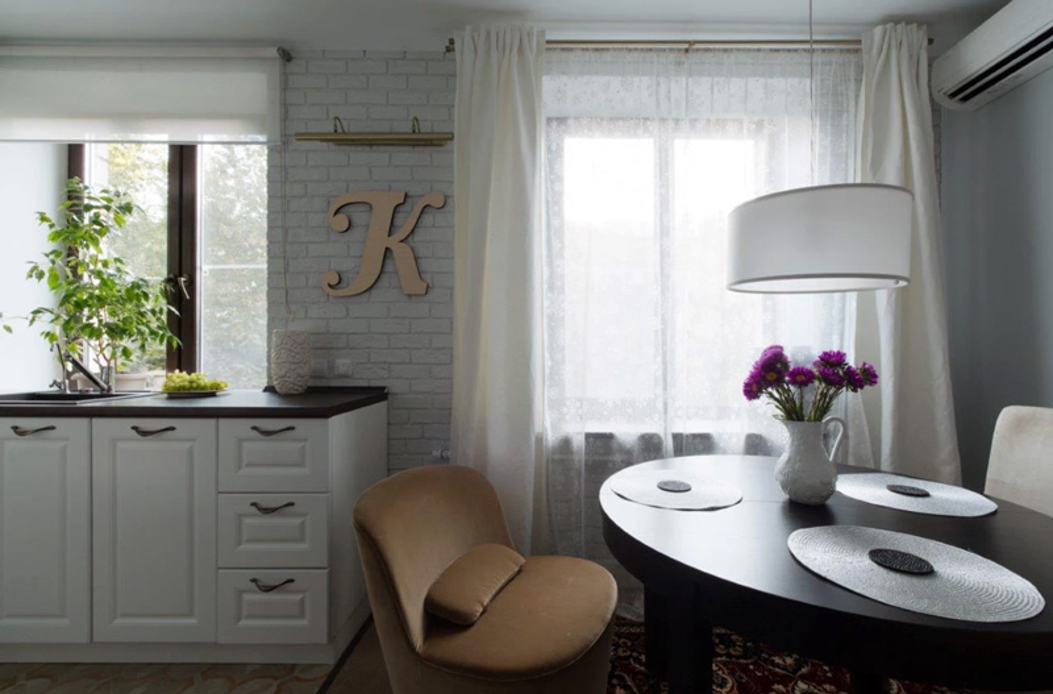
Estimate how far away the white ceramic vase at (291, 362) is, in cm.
217.2
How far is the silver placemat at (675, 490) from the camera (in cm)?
134.0
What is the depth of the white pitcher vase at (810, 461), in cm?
124.2
